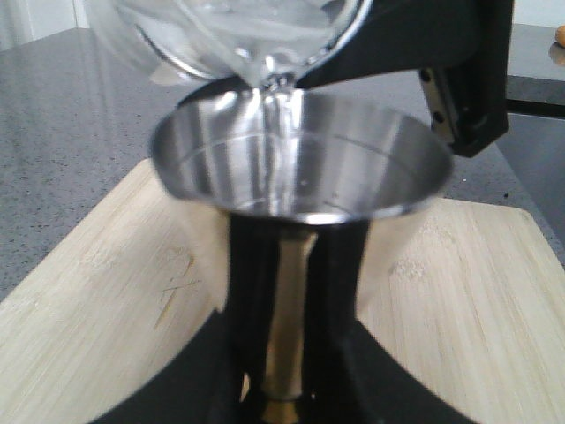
Q1. quick check: the surface at <152, 217> or the surface at <524, 337> closer to cam? Reply in plain English.
A1. Of the surface at <152, 217> and the surface at <524, 337>, nearest the camera position is the surface at <524, 337>.

Q2. Which object, the surface at <91, 371> or the surface at <431, 279>, has more distance to the camera? Reply in plain English.
A2. Between the surface at <91, 371> and the surface at <431, 279>, the object deeper in the scene is the surface at <431, 279>.

Q3. The surface at <484, 77> is less than 300mm from camera, true?
A3. Yes

Q4. Please tell me the depth of the surface at <358, 315> as seen from the camera. Reply in plain English.
A4. The z-distance from the camera to the surface at <358, 315> is 206mm.

Q5. What's the z-distance of the surface at <15, 275> from the camera? Reply in plain English.
A5. The estimated depth of the surface at <15, 275> from the camera is 236mm.

Q6. how far between the surface at <358, 315> and the surface at <15, 275>
Reply in plain English.
A6. The surface at <15, 275> lies at a distance from the surface at <358, 315> of about 182mm.

